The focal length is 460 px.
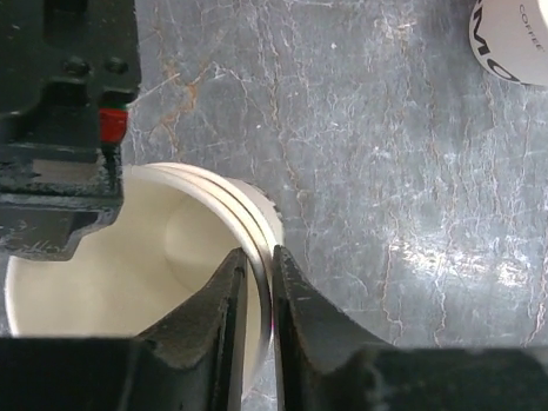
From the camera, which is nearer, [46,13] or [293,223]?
[46,13]

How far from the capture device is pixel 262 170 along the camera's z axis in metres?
0.279

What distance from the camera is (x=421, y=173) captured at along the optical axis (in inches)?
10.70

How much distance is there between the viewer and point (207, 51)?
0.888ft

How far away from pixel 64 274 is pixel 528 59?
0.201 meters

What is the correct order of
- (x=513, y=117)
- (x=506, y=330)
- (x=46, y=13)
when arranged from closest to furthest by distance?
1. (x=46, y=13)
2. (x=513, y=117)
3. (x=506, y=330)

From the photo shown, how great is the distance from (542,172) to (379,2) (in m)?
0.135

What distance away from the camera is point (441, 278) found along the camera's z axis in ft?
0.923

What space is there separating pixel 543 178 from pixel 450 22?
0.340 ft

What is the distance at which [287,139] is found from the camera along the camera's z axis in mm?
275

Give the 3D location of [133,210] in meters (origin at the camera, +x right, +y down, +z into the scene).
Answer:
(-0.054, 0.002, 0.176)

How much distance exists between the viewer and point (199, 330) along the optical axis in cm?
8.4

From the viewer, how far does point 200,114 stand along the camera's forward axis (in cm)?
27.7

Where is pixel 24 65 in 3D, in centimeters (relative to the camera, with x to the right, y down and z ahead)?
(-3.3, -1.9, 6.0)

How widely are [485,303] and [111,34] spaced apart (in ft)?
0.893

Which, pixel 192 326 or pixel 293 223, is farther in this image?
pixel 293 223

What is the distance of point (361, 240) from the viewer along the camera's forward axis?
0.281m

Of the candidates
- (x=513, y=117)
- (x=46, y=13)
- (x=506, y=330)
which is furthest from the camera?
(x=506, y=330)

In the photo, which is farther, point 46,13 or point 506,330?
point 506,330

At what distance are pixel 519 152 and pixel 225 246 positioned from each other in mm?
183

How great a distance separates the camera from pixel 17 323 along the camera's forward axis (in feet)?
0.481

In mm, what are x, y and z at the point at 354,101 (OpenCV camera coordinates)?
(47, -60, 268)

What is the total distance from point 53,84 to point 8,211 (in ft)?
0.182
